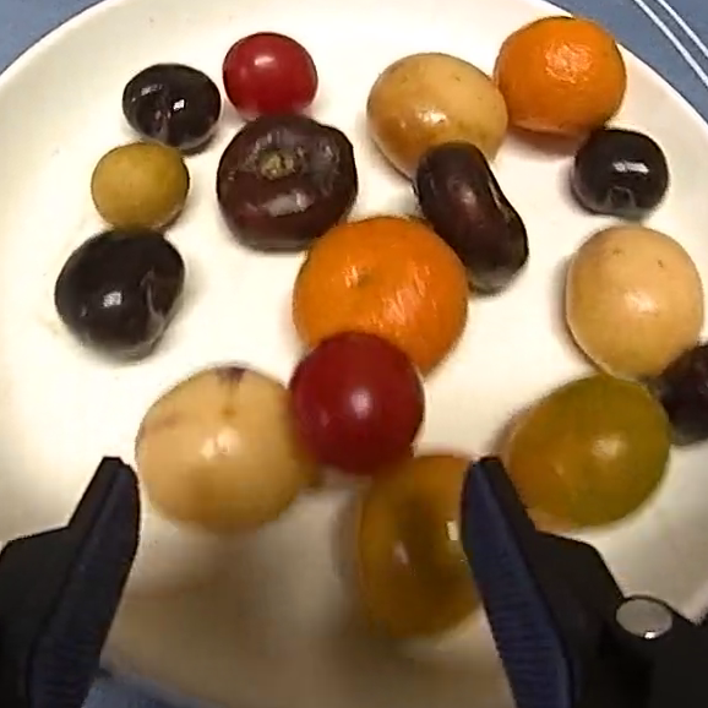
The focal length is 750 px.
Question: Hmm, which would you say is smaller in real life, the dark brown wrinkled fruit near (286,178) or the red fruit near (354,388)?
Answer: red fruit

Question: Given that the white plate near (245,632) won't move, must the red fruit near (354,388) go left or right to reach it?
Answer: left

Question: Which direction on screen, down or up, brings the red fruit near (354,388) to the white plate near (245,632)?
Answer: down

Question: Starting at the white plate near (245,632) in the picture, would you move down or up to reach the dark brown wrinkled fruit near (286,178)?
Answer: up

